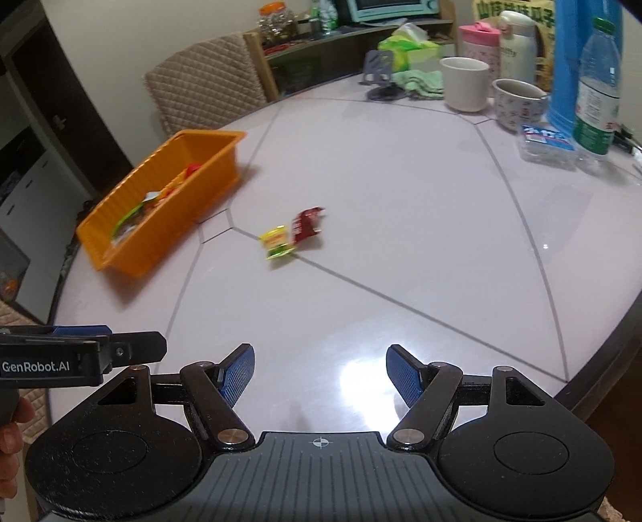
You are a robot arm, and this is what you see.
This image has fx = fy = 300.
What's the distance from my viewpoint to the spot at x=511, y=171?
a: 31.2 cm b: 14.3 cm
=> a
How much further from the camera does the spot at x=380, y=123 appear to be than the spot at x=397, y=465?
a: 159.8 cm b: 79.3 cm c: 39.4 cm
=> c
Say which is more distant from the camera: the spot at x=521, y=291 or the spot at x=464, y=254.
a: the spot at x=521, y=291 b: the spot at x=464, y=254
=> b
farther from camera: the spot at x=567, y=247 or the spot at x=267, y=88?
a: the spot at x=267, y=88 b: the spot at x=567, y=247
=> a
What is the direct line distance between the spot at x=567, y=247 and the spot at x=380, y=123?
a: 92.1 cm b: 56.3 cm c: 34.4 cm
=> c
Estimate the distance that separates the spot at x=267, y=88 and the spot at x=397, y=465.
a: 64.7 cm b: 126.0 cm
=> b
